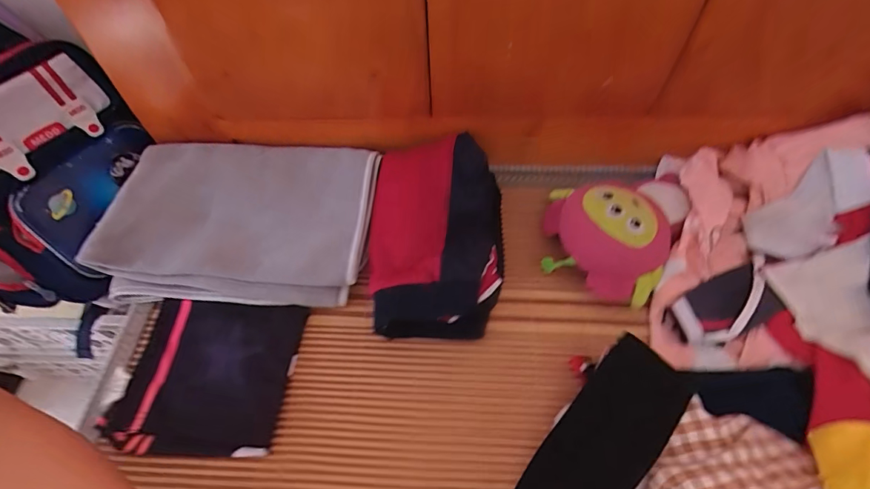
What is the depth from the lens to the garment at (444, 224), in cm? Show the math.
Edges: (462, 132), (460, 339)
Actual size across the line of sight ≈ 28.3 cm
Apparent size = √((462 − 460)² + (339 − 132)²) = 207 px
Focal length ≈ 430 px
Depth = focal length × actual size ÷ apparent size = 430 × 28.3 ÷ 207 = 58.8 cm
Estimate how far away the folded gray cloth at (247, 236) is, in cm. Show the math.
Edges: (87, 236), (364, 247)
Actual size across the line of sight ≈ 40.2 cm
Apparent size = √((364 − 87)² + (247 − 236)²) = 277 px
Depth = focal length × actual size ÷ apparent size = 430 × 40.2 ÷ 277 = 62.4 cm
